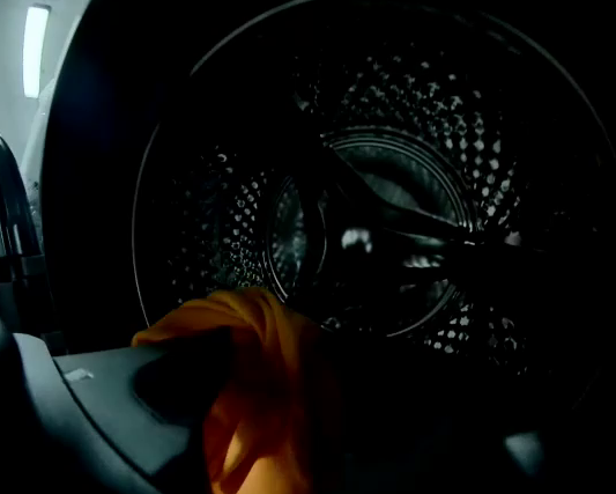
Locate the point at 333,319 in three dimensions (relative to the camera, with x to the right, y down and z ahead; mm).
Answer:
(69, 188, 436)

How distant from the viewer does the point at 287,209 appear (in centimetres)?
46.3

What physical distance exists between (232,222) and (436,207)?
45.2 centimetres

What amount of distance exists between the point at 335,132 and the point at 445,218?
313 millimetres

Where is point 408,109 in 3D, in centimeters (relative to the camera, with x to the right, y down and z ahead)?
(18.4, -23.9, 24.3)

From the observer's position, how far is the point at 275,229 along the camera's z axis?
481 mm

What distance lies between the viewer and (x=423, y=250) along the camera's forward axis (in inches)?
13.82

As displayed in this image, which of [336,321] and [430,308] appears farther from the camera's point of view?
[336,321]

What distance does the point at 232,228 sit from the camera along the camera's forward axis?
37.9 centimetres

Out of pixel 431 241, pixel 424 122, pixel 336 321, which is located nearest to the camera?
pixel 424 122

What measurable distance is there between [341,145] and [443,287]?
0.40 metres

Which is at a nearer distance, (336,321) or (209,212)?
(209,212)

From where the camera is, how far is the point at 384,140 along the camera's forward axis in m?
0.36

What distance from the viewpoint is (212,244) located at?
0.33 metres

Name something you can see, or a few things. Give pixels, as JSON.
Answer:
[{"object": "perforated steel drum", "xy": [473, 145]}]

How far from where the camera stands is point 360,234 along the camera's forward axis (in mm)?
429

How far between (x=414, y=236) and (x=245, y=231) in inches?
15.41

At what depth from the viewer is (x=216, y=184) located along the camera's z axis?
29.6 centimetres
